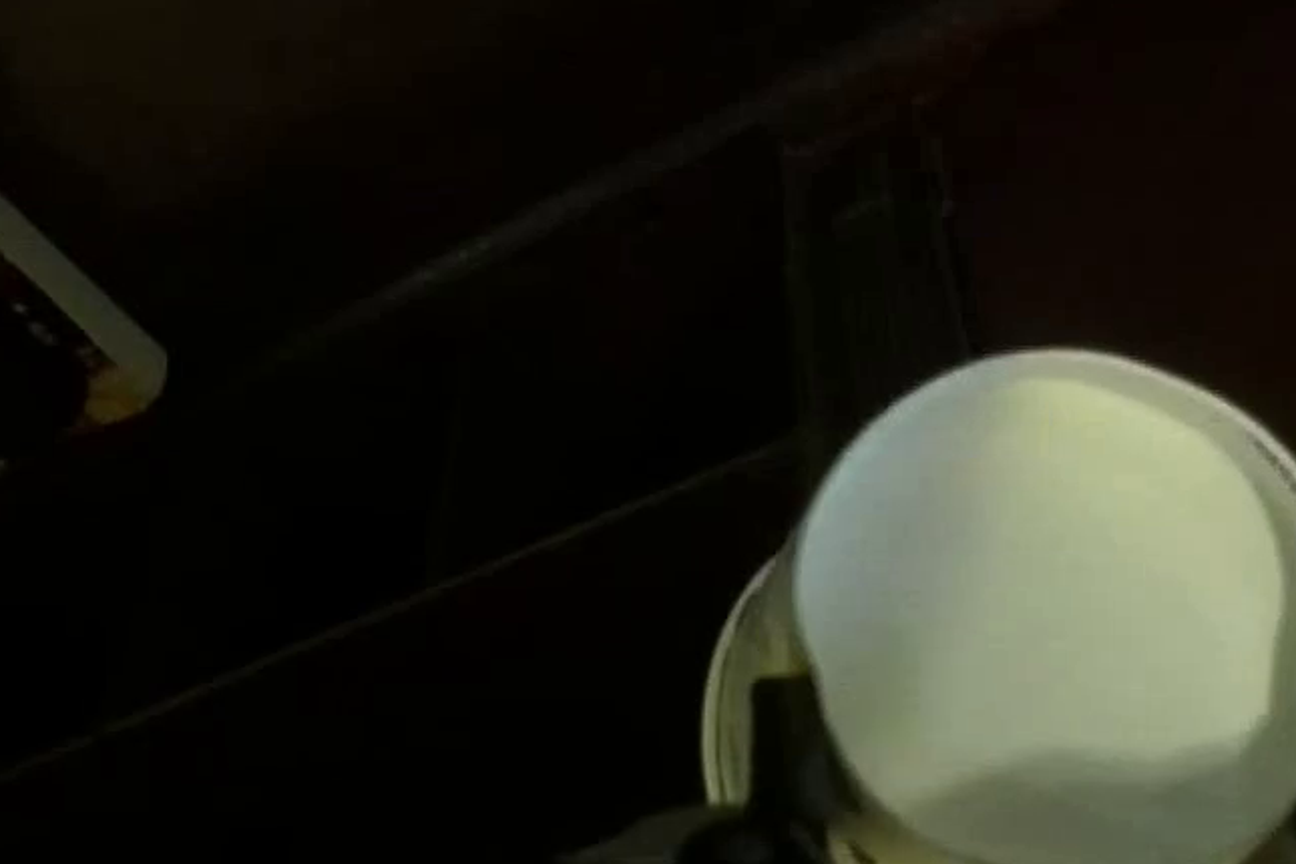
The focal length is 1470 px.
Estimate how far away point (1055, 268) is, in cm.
35.4
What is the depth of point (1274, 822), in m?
0.14
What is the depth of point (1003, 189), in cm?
38.6
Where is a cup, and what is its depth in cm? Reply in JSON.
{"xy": [1045, 597], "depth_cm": 15.4}
